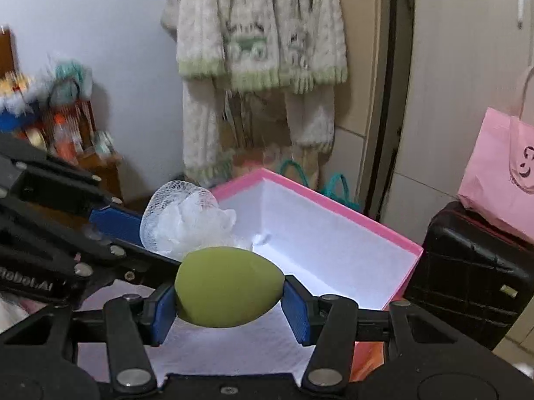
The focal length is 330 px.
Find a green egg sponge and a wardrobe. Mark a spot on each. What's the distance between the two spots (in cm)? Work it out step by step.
Green egg sponge: at (225, 287), depth ≈ 12.7 cm
Wardrobe: at (469, 37), depth ≈ 58.2 cm
Difference in the image plane ≈ 80.4 cm
Depth difference = 58.2 − 12.7 = 45.5 cm
Straight-line distance = √(difference in the image plane² + depth difference²) = √(80.4² + 45.5²) = 92.4 cm
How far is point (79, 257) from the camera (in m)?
0.121
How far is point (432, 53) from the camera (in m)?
0.689
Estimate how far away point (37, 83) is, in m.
0.968
